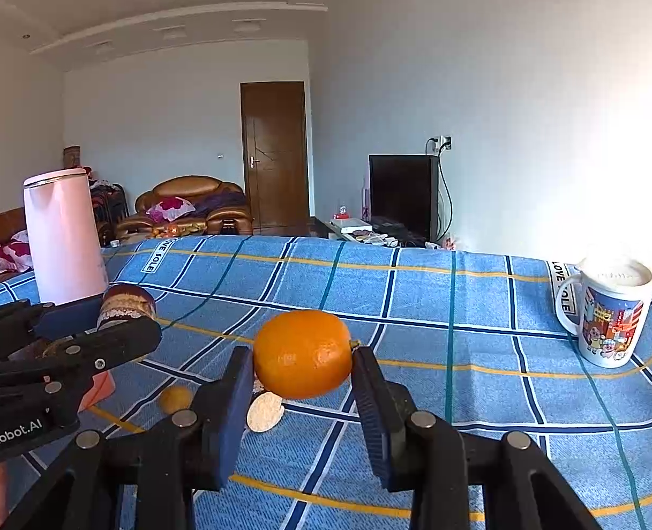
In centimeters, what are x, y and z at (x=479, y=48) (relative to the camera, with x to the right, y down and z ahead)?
(72.5, -98.9, 115.4)

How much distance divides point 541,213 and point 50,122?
4956 millimetres

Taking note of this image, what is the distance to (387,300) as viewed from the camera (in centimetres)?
38.9

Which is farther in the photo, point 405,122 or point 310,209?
point 310,209

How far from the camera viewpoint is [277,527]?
137 millimetres

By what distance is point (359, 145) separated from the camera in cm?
275.9

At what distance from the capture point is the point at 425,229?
1633 millimetres

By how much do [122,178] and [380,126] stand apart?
3.389 meters

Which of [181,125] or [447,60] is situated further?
[181,125]

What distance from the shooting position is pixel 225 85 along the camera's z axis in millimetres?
3787

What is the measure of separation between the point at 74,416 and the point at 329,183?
3.865 metres

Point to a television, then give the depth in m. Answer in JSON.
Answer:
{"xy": [404, 194], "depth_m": 1.790}

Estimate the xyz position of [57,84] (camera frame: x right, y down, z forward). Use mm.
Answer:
(-3540, -2486, 2810)

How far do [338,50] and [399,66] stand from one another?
1385mm

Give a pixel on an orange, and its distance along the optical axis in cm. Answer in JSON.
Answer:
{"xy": [303, 353], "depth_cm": 11.1}

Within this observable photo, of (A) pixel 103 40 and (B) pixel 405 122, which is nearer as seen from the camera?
(B) pixel 405 122

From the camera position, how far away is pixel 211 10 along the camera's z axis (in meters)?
2.677

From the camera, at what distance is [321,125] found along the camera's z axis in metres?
3.844

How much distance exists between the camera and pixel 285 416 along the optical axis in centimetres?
22.8

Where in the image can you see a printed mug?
[613,314]
